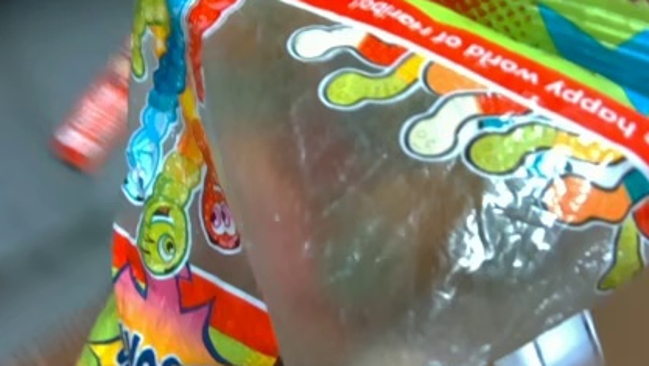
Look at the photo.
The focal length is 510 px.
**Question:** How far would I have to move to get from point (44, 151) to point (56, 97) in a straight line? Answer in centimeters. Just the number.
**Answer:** 5.0

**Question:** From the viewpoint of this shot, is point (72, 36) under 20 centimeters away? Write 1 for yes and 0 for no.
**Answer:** 0

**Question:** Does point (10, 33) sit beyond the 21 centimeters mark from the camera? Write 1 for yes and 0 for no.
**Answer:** 1

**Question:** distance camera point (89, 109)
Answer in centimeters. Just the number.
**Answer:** 45.3

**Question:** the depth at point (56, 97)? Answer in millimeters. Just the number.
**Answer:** 448

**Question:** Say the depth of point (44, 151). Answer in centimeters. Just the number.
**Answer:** 43.6

